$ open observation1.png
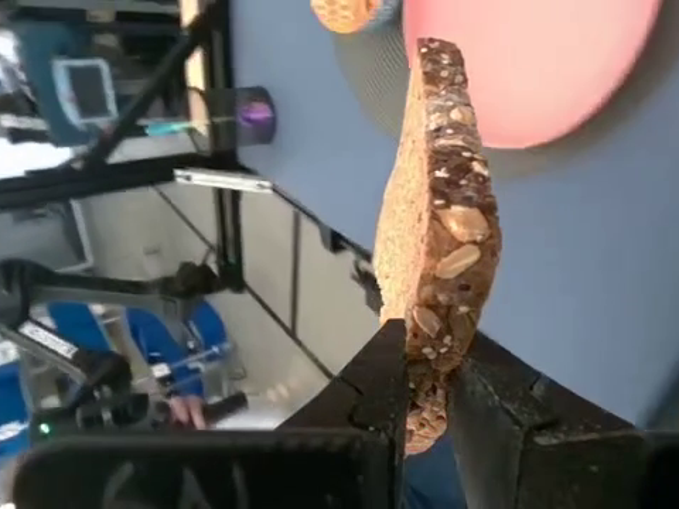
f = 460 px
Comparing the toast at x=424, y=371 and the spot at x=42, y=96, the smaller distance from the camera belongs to the toast at x=424, y=371.
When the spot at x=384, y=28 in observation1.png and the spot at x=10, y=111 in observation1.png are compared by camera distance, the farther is the spot at x=10, y=111 in observation1.png.
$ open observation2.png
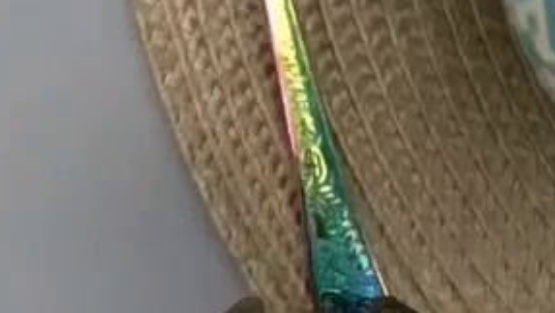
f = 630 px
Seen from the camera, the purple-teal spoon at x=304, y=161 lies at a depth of 0.11 m.
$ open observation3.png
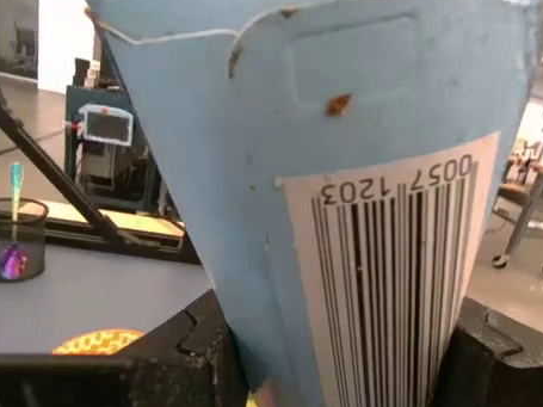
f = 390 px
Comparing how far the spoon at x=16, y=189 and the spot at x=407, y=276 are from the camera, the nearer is the spot at x=407, y=276.
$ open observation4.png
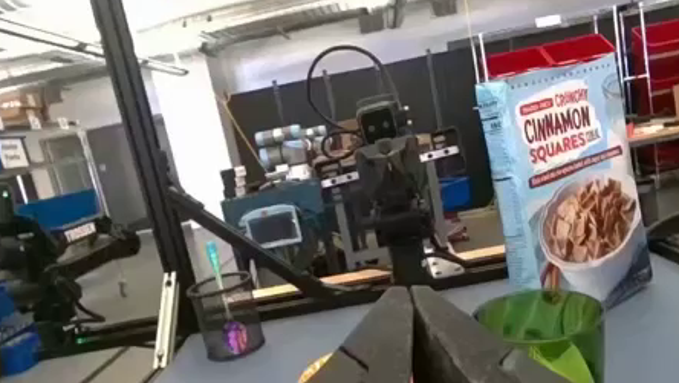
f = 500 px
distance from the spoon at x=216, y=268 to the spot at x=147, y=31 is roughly 5.01 m
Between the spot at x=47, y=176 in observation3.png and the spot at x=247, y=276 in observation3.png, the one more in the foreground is the spot at x=247, y=276 in observation3.png.
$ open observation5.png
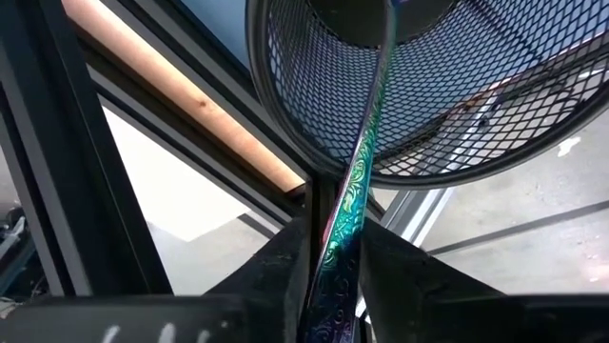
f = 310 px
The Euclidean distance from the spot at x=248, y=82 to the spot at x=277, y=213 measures 0.10 m.
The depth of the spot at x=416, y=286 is 0.06 m.
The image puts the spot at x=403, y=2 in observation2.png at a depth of 0.11 m.
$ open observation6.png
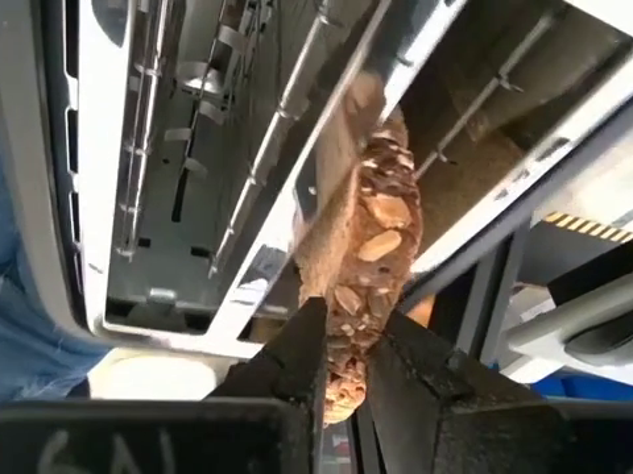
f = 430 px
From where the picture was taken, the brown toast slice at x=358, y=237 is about 0.09 m away.
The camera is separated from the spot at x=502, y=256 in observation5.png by 1.54 m.
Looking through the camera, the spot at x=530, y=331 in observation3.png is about 0.06 m away.
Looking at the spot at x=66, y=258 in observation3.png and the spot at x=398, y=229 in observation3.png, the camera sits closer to the spot at x=398, y=229 in observation3.png.
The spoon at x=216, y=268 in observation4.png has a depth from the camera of 0.71 m.
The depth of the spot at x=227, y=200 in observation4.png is 2.97 m.
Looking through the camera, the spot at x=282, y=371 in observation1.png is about 3.32 m away.
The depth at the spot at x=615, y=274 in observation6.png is 0.47 m.
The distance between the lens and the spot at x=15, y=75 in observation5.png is 0.08 m.
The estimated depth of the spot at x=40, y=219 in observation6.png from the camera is 0.12 m.
